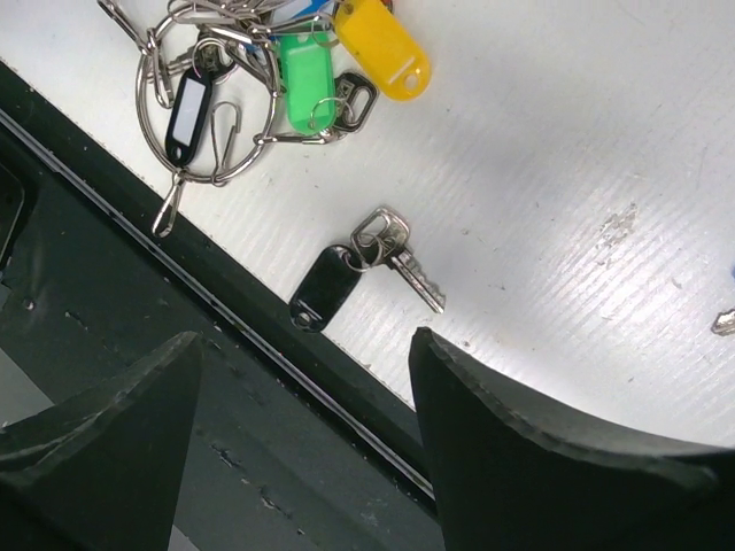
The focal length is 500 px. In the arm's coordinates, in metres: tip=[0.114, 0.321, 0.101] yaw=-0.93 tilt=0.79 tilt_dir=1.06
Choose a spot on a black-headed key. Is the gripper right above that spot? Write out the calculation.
Black-headed key: pixel (326, 288)
Spot straight below the gripper: (376, 288)
Error right in the picture ~ -0.023 m
Error up in the picture ~ -0.001 m
Picture right, in the arm's axes = (cos(yaw), sin(yaw)) = (cos(-0.93), sin(-0.93)) = (0.598, -0.802)
Picture up, in the arm's axes = (-sin(yaw), cos(yaw)) = (0.802, 0.598)
Move = error right * picture right + error up * picture up = -0.023 * (0.598, -0.802) + (-0.001) * (0.802, 0.598) = (-0.015, 0.018) m
New position = tip + move = (0.114, 0.321) + (-0.015, 0.018) = (0.099, 0.339) m
Length of the move = sqrt((-0.015)**2 + 0.018**2) = 0.023 m
Lined up (within 0.02 m)? 0.023 >= 0.02, so no
